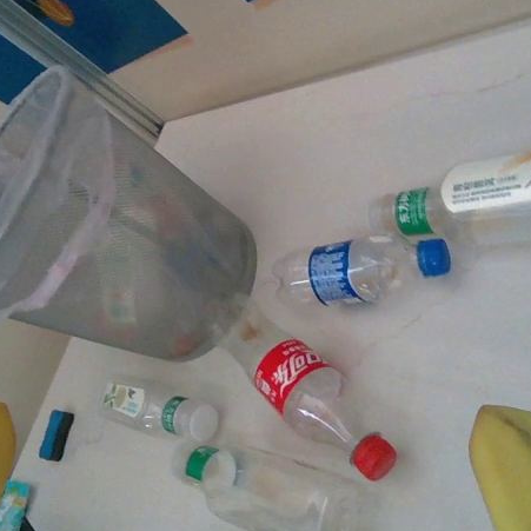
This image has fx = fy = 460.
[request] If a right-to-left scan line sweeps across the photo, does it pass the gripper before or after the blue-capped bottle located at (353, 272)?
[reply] after
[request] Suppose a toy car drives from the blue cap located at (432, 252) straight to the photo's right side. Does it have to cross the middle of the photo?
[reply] no
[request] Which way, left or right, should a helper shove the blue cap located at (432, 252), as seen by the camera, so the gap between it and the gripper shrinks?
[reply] left
